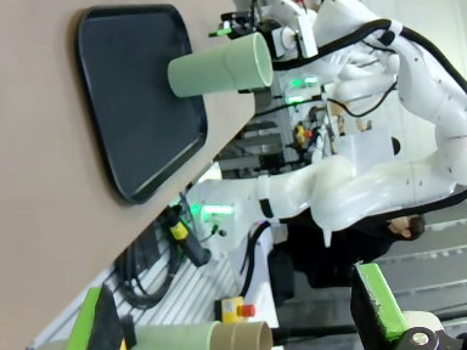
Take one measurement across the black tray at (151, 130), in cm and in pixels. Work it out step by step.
Physical span: about 26.2 cm
Edges: (122, 6), (163, 181)
Apparent span = sqrt((163 - 122)^2 + (181 - 6)^2) = 180 px
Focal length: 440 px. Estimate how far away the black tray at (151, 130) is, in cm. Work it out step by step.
Depth = focal length * physical span / apparent span = 440 * 26.2 / 180 = 64.0 cm
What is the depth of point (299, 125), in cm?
250.6
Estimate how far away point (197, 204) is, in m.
1.086
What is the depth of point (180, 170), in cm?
71.8
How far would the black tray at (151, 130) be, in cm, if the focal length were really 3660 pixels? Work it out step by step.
Depth = focal length * physical span / apparent span = 3660 * 26.2 / 180 = 532.7 cm
